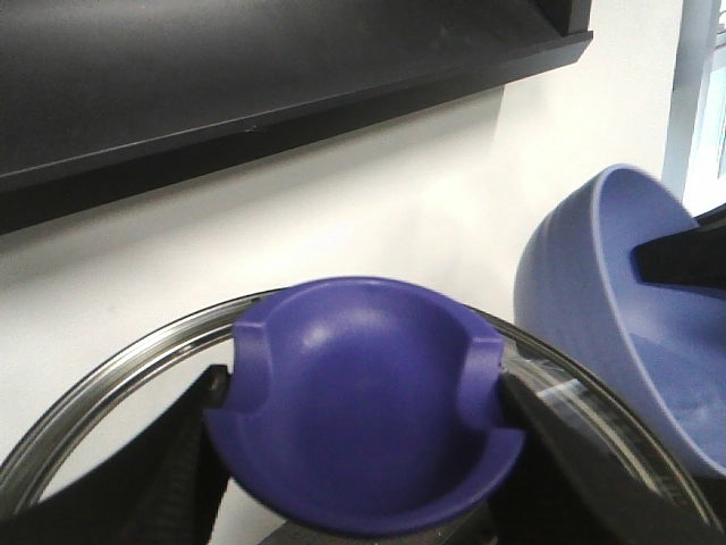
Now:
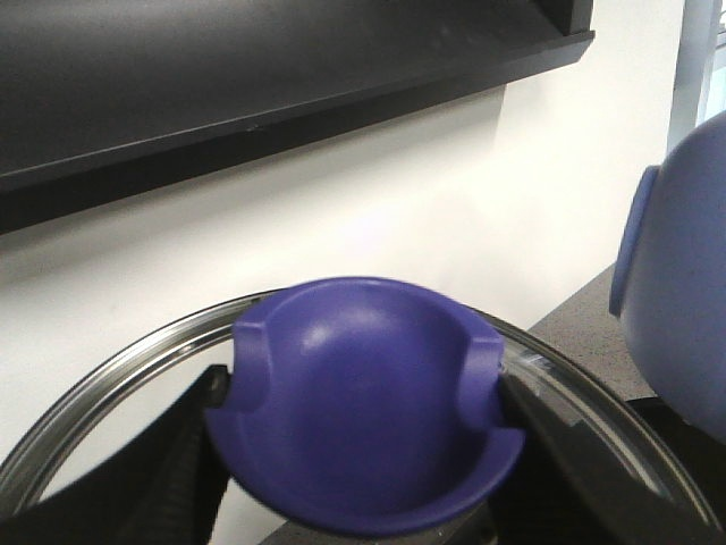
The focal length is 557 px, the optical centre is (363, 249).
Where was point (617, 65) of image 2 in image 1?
[616, 65]
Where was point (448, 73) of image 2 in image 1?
[447, 73]
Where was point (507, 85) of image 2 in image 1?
[506, 86]
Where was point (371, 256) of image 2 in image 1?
[370, 256]
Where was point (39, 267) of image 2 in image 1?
[38, 267]
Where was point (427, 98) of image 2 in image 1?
[425, 98]
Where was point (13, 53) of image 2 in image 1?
[12, 54]
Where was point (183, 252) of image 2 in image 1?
[182, 252]
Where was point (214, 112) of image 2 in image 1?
[213, 113]
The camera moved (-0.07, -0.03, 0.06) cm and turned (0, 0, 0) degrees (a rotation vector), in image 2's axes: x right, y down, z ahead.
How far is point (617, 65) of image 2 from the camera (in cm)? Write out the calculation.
Same point in image 1: (616, 65)
Lens distortion: small
With the camera's turn undone = (616, 65) rotated by (0, 0, 0) degrees = (616, 65)
Parallax in x = 616 - 617 = -1 px, too small to triangulate
Depth ≈ 63.9 cm
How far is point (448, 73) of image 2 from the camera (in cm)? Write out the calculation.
Same point in image 1: (447, 73)
Lens distortion: small
With the camera's turn undone = (447, 73) rotated by (0, 0, 0) degrees = (447, 73)
Parallax in x = 447 - 448 = -1 px, too small to triangulate
Depth ≈ 35.0 cm
